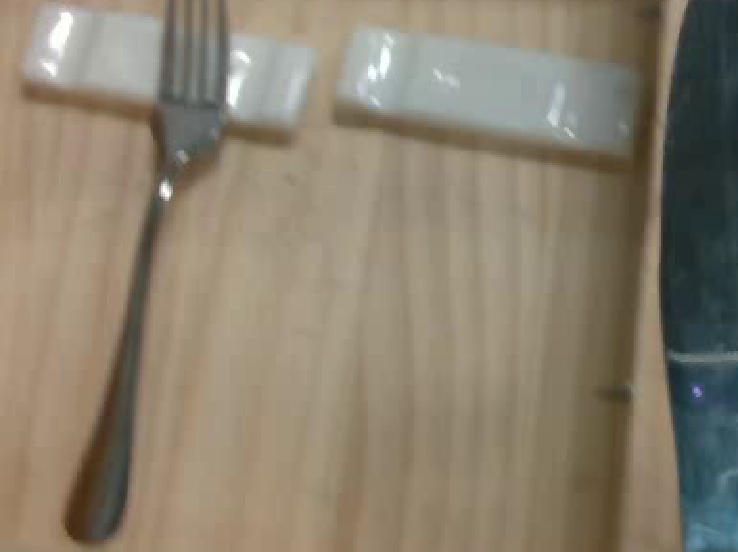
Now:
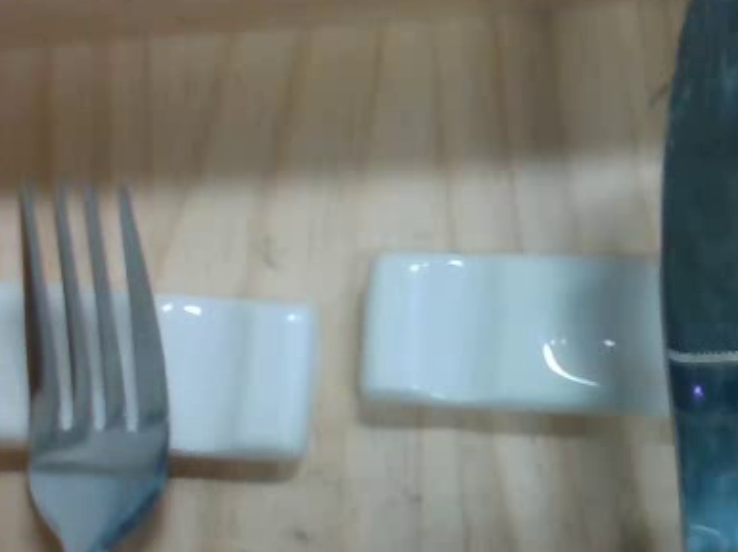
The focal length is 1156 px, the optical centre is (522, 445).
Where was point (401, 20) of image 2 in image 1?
out of view
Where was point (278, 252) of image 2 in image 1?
[305, 26]
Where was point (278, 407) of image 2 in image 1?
[286, 102]
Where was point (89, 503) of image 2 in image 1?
[180, 136]
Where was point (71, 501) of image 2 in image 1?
[171, 133]
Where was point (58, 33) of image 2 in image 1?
out of view
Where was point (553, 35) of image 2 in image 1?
out of view
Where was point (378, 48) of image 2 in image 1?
out of view
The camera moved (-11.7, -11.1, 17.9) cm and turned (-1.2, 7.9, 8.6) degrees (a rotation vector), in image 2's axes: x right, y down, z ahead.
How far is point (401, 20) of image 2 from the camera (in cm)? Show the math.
In image 1: out of view, so can't triangulate
Depth: about 26.5 cm
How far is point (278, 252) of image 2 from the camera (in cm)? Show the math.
In image 1: (305, 26)
Lens distortion: small
Without the rotation = (305, 26) rotated by (1.2, -7.9, -8.6) degrees = (66, 32)
Disparity in y = 32 - 252 = -220 px
Pixels from centre = 32 - 445 = -413 px
Depth = (focal length * move down - pixels from centre * move ahead) / disparity = (1156 * (-11.1) - (-413) * 17.9) / (-220) = (-12831.6 - (-7392.7)) / (-220) = -5438.9 / (-220) = 24.7 cm
